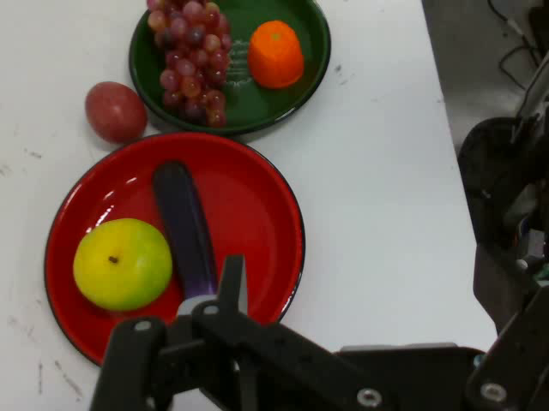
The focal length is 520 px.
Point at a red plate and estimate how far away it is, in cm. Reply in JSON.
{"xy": [267, 223], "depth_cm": 49.0}
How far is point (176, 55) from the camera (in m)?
0.534
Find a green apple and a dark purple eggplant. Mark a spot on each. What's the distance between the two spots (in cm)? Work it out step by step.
Green apple: pixel (122, 263), depth ≈ 43.3 cm
Dark purple eggplant: pixel (182, 217), depth ≈ 47.2 cm
Gap in the image plane ≈ 5.6 cm
Depth gap = 47.2 − 43.3 = 3.9 cm
Total distance = √(gap in the image plane² + depth gap²) = √(5.6² + 3.9²) = 6.8 cm
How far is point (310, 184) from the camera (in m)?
0.513
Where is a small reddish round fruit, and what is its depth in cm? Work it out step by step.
Location: (115, 111)
Opposite edges: (101, 82), (130, 140)
Size in pixels = √((130 − 101)² + (140 − 82)²) = 65 px
True size ≈ 6.4 cm
Distance from the camera = focal length × true size / size in pixels = 520 × 6.4 / 65 = 51.2 cm
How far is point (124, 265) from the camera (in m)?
0.433
